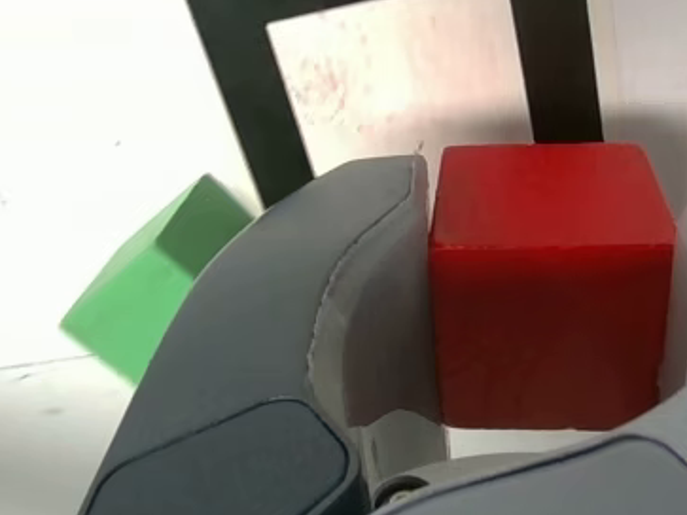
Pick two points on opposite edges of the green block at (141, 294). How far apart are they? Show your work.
Real span ≈ 5.5 cm
Edges: (97, 354), (222, 188)
Apparent span = √((222 - 97)² + (354 - 188)²) = 208 px
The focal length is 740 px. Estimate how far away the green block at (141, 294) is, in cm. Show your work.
Distance from the camera = focal length · real span / apparent span = 740 · 5.5 / 208 = 19.6 cm
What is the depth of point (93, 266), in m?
0.228
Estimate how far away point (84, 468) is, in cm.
27.4
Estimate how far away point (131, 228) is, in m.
0.220
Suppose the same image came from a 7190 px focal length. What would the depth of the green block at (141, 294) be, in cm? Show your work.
Distance from the camera = focal length · real span / apparent span = 7190 · 5.5 / 208 = 190.1 cm
